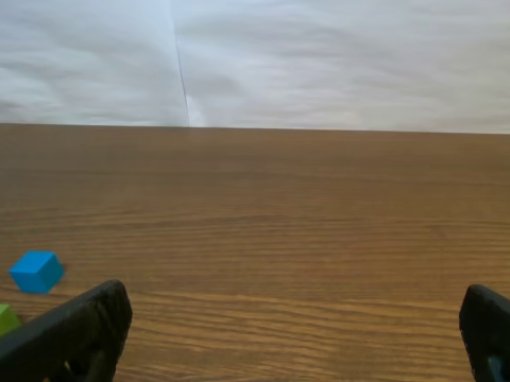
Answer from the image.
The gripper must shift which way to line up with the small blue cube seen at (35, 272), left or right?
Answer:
left
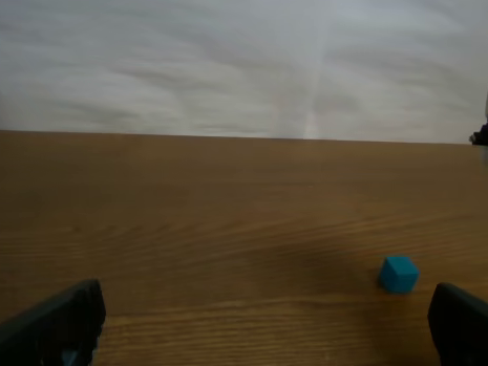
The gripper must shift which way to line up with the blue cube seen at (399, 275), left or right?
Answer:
right
